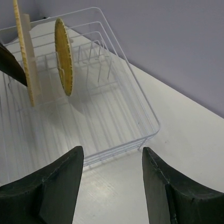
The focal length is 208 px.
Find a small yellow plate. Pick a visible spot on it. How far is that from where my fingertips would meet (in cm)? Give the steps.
Where the fingertips would meet: pixel (112, 151), depth ≈ 14.9 cm
Small yellow plate: pixel (63, 55), depth ≈ 48.3 cm
Ahead = object depth − fingertip depth = 48.3 − 14.9 = 33.4 cm
Right of the fingertips ≈ -12.5 cm
Down from the fingertips ≈ -18.2 cm
Total distance = √(ahead² + right² + down²) = √(33.4² + (-12.5)² + (-18.2)²) = 40.0 cm
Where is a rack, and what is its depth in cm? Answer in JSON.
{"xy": [105, 121], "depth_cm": 52.3}
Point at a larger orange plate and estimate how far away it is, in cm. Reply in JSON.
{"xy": [25, 50], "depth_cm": 36.4}
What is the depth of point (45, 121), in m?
0.524
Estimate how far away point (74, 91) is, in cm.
56.6
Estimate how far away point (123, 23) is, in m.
0.526
